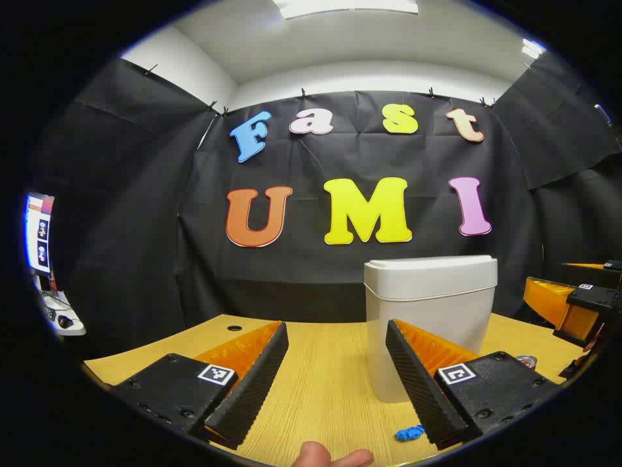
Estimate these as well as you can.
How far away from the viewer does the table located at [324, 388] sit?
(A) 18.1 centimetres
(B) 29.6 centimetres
B
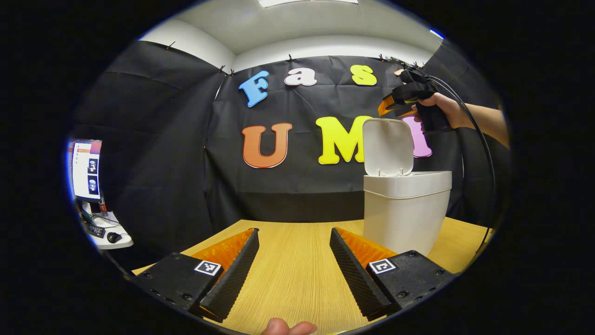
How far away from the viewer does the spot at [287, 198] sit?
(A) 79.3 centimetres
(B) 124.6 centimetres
A
